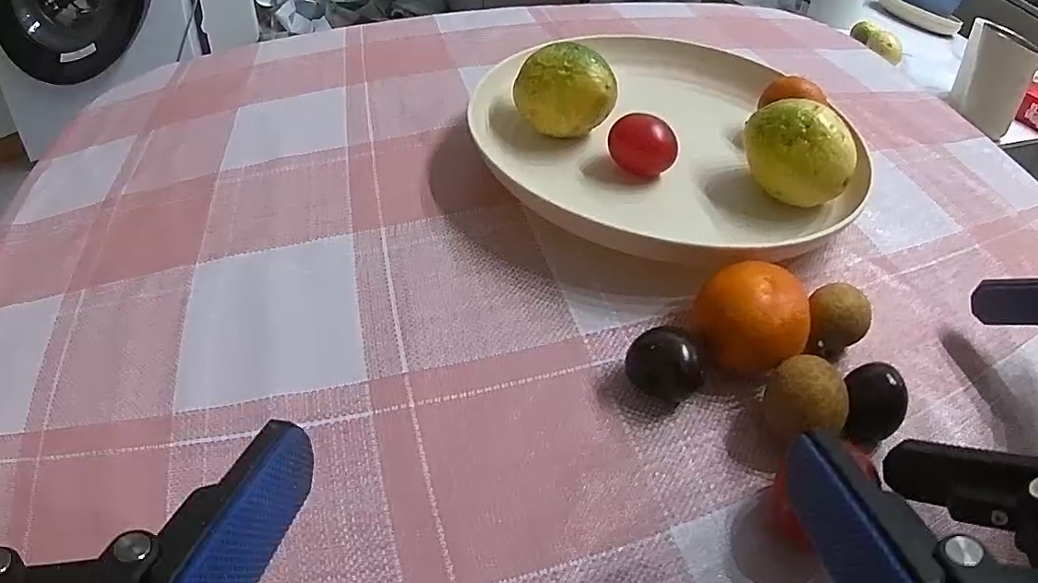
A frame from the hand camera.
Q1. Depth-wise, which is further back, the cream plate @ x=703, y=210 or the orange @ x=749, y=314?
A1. cream plate

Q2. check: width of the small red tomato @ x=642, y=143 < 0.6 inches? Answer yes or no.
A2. no

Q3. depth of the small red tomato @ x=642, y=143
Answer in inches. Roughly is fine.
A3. 10

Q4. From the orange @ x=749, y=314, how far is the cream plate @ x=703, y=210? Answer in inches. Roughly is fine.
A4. 3

